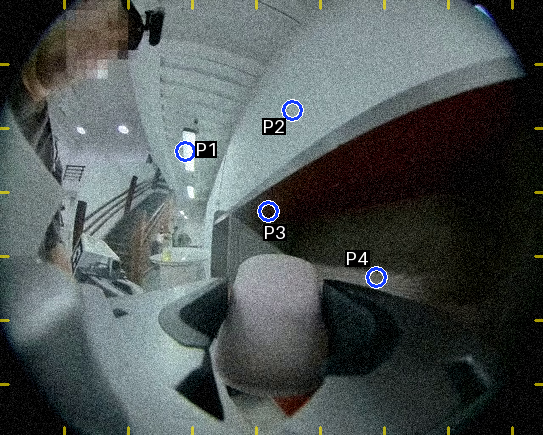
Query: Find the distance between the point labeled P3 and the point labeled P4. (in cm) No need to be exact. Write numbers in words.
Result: Seventeen centimetres.
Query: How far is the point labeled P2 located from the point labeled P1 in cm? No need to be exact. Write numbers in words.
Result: Two hundred ten centimetres.
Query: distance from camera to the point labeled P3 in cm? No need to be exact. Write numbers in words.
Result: Nineteen centimetres.
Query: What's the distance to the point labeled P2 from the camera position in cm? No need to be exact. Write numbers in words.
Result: Thirty-eight centimetres.
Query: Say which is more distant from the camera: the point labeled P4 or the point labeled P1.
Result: The point labeled P1.
